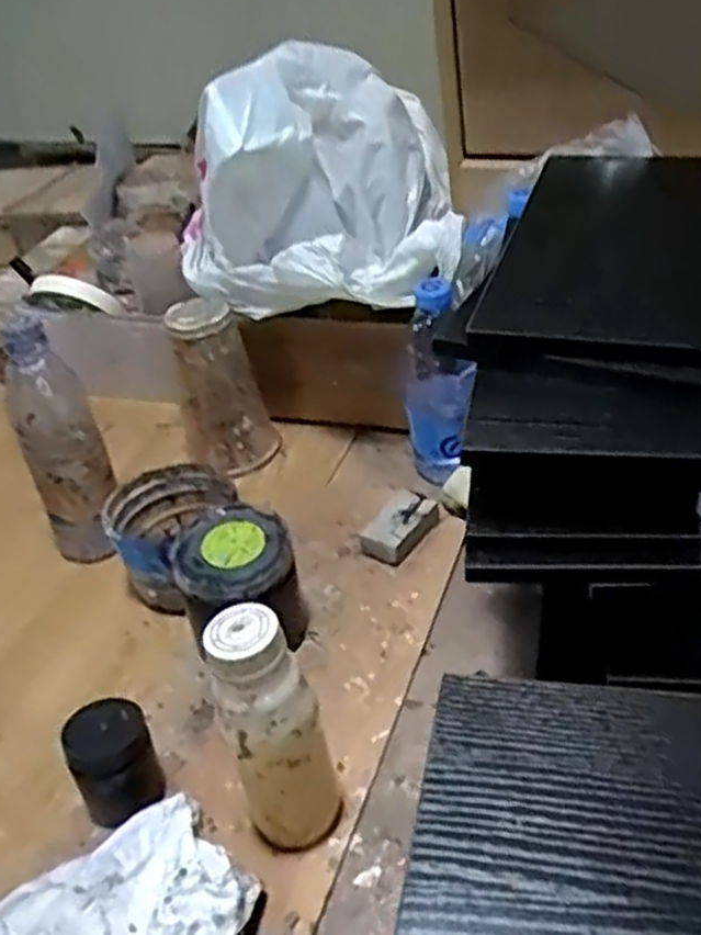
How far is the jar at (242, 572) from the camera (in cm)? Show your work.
Endpoints: (201, 515), (201, 656)
Real size ≈ 10.6 cm
Apparent size = 656 − 515 = 141 px
Focal length ≈ 850 px
Depth = focal length × real size ÷ apparent size = 850 × 10.6 ÷ 141 = 63.9 cm
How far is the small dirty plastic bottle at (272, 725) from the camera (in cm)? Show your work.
Endpoints: (231, 605), (314, 845)
Real size ≈ 14.7 cm
Apparent size = √((314 − 231)² + (845 − 605)²) = 254 px
Depth = focal length × real size ÷ apparent size = 850 × 14.7 ÷ 254 = 49.2 cm
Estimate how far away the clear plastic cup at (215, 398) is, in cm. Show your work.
Endpoints: (180, 302), (244, 475)
Real size ≈ 17.9 cm
Apparent size = √((244 − 180)² + (475 − 302)²) = 184 px
Depth = focal length × real size ÷ apparent size = 850 × 17.9 ÷ 184 = 82.7 cm
